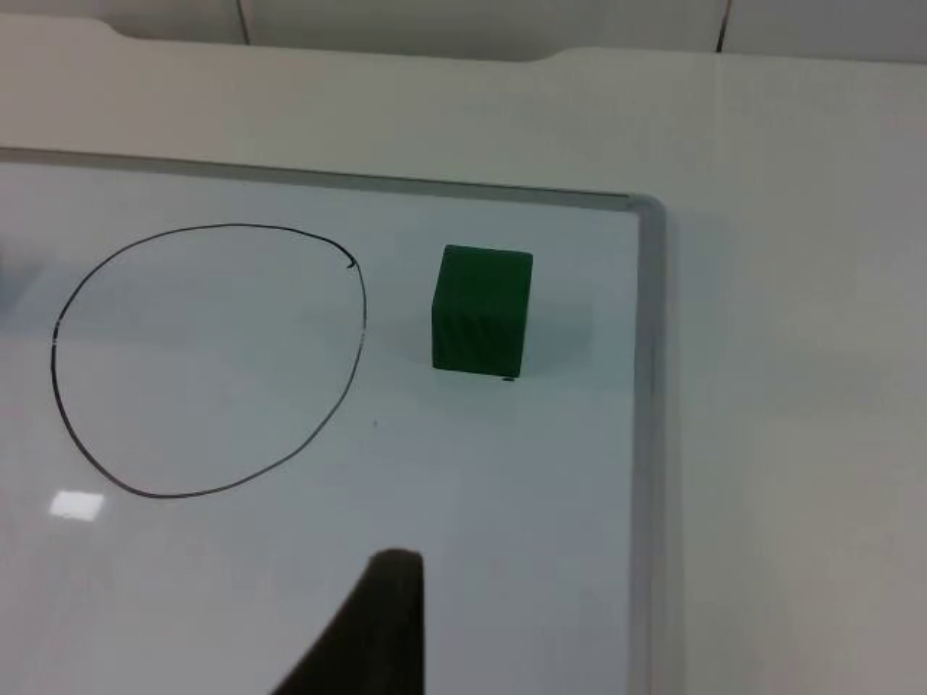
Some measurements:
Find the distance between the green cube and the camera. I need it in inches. 17.7 inches
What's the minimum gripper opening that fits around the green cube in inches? 1.9 inches
